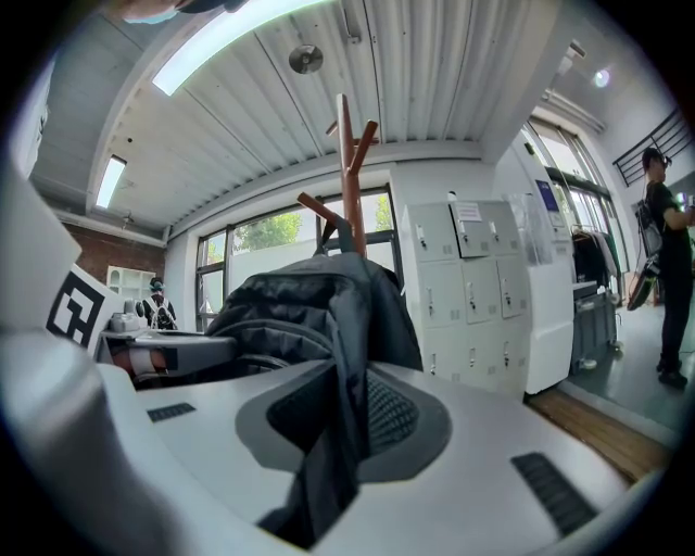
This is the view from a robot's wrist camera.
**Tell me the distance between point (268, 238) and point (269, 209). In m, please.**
0.45 m.

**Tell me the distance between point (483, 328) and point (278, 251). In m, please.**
2.41 m.

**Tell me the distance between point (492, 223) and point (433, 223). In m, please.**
0.49 m.

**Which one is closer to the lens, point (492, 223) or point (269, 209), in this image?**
Point (492, 223).

